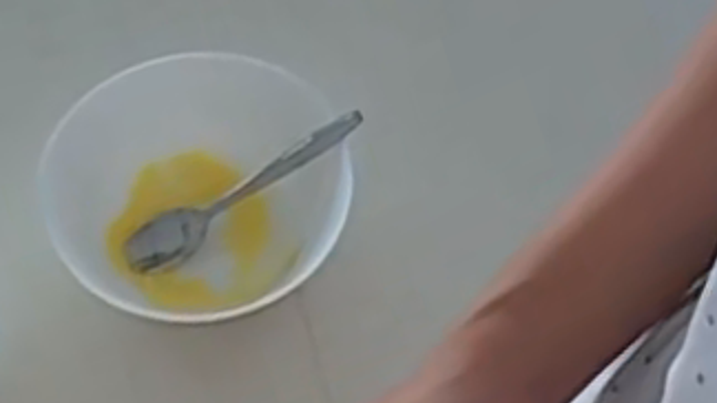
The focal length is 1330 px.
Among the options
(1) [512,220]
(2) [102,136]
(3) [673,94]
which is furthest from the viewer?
(1) [512,220]

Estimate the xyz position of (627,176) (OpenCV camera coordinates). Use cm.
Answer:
(9.0, -0.8, 44.0)

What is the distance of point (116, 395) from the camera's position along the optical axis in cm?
64.0

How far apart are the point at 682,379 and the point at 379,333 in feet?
1.25

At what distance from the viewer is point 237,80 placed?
686 mm

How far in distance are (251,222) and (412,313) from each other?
123 millimetres

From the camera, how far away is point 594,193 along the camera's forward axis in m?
0.44

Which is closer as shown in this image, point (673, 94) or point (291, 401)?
point (673, 94)

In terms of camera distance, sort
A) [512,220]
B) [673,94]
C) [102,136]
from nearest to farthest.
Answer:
[673,94]
[102,136]
[512,220]

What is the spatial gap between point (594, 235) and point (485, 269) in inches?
12.53

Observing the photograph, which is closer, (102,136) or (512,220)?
(102,136)

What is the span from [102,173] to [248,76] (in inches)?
3.53

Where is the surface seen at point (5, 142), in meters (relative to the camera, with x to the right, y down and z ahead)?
(-0.188, -0.031, 0.717)

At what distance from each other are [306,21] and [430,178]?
121 millimetres

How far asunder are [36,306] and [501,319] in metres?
0.28

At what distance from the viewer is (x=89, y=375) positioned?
2.076 ft

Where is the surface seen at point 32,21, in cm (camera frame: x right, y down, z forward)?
(-17.7, -9.8, 72.9)

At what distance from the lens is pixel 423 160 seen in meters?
0.75

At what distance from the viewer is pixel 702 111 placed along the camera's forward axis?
44.9cm

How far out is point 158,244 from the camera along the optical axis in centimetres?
65.0

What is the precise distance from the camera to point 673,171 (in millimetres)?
437

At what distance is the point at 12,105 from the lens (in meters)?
0.72
